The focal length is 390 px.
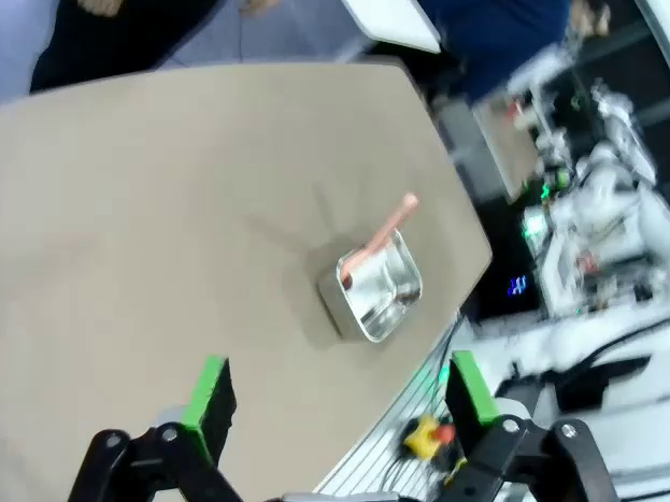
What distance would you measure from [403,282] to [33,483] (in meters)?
0.607

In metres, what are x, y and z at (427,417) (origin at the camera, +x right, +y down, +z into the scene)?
(0.209, 0.375, 0.810)

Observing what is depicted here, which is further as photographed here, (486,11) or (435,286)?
(486,11)

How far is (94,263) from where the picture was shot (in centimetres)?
34.8

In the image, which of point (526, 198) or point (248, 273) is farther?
point (526, 198)

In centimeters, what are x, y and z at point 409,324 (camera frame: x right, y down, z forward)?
(13.4, 13.1, 68.7)

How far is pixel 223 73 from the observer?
54.1cm

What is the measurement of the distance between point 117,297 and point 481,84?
1.748 metres

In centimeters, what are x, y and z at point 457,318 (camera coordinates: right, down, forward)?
(36.0, 19.8, 109.9)

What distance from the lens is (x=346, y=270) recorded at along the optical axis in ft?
1.745

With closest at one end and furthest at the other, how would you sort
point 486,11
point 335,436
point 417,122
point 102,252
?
point 102,252 < point 335,436 < point 417,122 < point 486,11

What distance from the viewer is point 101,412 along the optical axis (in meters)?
0.307

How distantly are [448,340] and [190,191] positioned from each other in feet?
2.695

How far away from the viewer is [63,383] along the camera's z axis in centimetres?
29.0

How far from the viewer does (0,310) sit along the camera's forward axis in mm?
263

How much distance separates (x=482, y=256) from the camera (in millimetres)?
1004

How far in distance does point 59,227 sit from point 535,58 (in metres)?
1.720

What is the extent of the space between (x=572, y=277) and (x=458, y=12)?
1789 mm

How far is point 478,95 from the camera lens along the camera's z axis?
1.654 meters

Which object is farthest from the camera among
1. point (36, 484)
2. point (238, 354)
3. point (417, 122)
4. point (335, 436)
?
point (417, 122)

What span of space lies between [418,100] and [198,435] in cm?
106.6

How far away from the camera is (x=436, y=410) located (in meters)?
0.920

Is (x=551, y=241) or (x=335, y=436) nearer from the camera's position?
(x=335, y=436)
